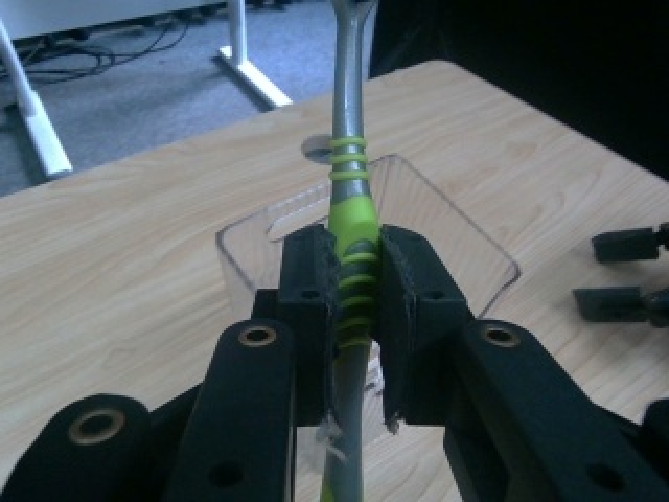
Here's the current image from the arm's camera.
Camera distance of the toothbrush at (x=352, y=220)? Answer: Approx. 0.106 metres.
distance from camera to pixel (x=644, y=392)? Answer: Approx. 0.294 metres.
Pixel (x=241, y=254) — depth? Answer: Approx. 0.209 metres.
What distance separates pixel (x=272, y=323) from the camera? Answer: Approx. 0.076 metres.
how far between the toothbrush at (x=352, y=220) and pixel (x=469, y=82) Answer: Approx. 0.506 metres.
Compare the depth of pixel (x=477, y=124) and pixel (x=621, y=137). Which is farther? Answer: Pixel (x=621, y=137).
